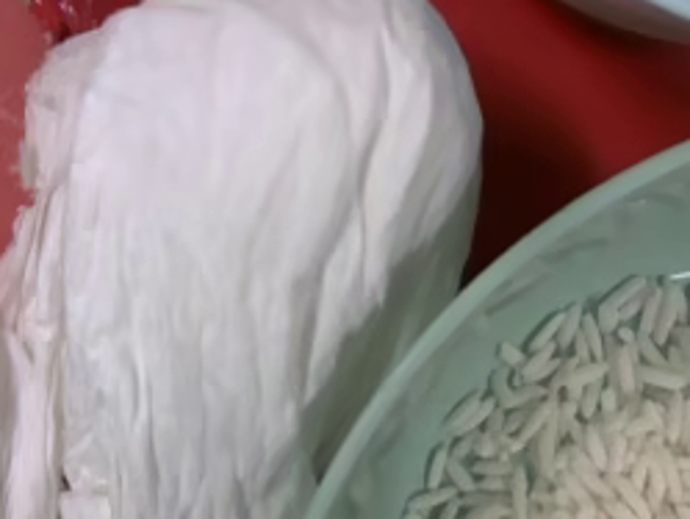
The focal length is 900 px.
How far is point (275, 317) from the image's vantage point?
73 millimetres

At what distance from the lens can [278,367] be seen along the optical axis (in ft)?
0.241

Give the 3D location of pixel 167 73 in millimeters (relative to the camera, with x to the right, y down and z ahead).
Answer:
(-14, -15, 73)

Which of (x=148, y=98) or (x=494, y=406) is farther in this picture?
(x=494, y=406)

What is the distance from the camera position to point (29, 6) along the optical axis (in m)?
0.120

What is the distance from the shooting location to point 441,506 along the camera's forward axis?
114mm

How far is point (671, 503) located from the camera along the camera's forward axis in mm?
110

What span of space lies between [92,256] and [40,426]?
2.9 centimetres

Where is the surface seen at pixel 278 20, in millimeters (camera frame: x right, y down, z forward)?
(-5, -18, 73)

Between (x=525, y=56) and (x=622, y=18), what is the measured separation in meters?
0.020

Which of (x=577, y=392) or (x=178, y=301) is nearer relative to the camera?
(x=178, y=301)

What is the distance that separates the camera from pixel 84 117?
0.075 meters

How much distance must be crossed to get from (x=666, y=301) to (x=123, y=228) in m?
0.071

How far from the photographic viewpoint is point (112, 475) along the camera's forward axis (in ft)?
0.260

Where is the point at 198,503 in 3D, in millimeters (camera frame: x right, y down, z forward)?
(-13, 22, 78)

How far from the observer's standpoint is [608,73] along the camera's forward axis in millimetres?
118

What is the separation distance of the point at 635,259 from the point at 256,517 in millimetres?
58

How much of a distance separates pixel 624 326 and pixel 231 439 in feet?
0.194

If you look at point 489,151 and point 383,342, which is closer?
point 383,342

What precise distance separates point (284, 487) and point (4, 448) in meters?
0.041

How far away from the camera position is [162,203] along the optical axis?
74mm
